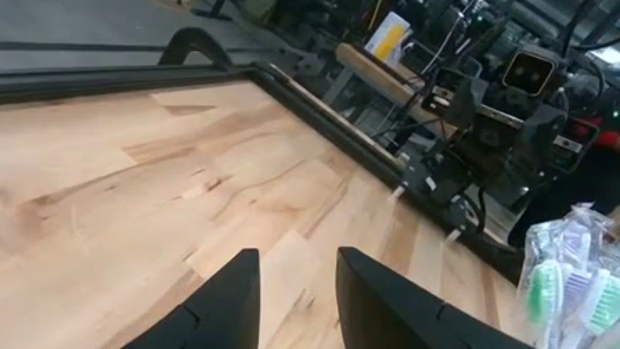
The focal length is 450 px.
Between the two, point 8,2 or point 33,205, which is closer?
point 33,205

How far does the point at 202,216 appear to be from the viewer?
37.1 cm

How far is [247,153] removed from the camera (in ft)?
1.718

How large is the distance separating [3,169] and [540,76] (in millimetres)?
547

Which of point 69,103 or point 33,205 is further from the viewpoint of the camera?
point 69,103

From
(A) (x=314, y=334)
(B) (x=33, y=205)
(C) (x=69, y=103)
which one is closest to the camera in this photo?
(B) (x=33, y=205)

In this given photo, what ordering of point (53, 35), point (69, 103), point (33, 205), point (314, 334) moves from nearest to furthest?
1. point (33, 205)
2. point (314, 334)
3. point (69, 103)
4. point (53, 35)

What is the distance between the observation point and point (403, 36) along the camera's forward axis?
7.016ft

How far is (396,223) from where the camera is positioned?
629 millimetres

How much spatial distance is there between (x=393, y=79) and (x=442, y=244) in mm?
1413

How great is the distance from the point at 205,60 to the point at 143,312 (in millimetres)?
488

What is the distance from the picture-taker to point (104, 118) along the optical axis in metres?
0.398

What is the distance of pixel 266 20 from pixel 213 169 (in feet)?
16.376

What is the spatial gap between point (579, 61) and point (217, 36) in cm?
393.1

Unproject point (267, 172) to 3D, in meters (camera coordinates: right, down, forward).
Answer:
(-0.050, -0.002, 0.516)

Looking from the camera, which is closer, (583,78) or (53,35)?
(583,78)

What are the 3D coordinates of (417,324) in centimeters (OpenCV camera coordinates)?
(1.6, 2.3, 6.9)

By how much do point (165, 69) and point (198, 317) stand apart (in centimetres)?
52.1

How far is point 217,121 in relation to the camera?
1.798ft

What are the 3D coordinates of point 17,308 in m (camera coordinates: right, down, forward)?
(-0.149, 0.068, 0.211)

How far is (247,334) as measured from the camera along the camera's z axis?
75mm

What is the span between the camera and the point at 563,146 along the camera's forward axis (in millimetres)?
535

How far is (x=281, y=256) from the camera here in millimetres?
395
